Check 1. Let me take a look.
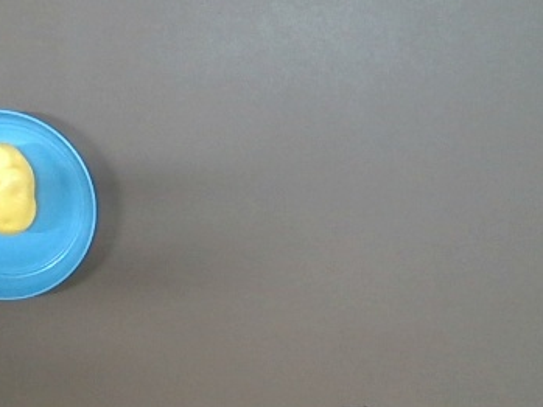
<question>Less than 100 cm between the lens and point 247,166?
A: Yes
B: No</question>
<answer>A</answer>
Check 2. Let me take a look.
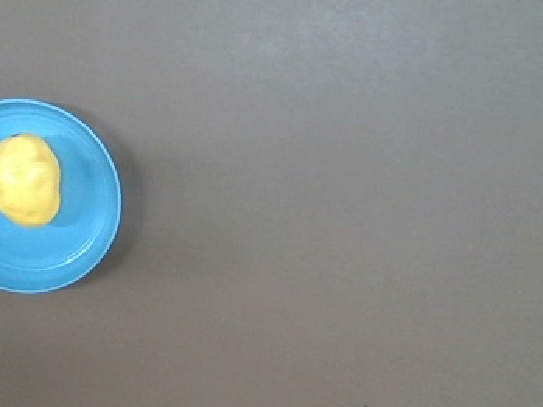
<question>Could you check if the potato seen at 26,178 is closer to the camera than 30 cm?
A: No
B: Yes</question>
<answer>A</answer>
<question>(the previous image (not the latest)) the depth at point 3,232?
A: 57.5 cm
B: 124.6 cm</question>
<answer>A</answer>
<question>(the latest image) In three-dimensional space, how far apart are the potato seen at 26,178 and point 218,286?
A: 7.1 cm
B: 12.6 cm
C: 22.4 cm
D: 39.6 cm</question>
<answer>C</answer>
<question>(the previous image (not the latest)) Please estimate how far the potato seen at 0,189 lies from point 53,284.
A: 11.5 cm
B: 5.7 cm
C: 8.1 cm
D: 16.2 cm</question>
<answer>A</answer>
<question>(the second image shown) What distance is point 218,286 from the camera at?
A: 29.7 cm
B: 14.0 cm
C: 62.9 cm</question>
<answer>C</answer>
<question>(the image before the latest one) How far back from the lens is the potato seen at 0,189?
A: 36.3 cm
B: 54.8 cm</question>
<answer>B</answer>
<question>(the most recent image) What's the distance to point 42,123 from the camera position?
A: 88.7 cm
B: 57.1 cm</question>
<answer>B</answer>
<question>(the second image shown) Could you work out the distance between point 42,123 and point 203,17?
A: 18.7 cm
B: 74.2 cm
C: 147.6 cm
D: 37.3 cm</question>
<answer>A</answer>
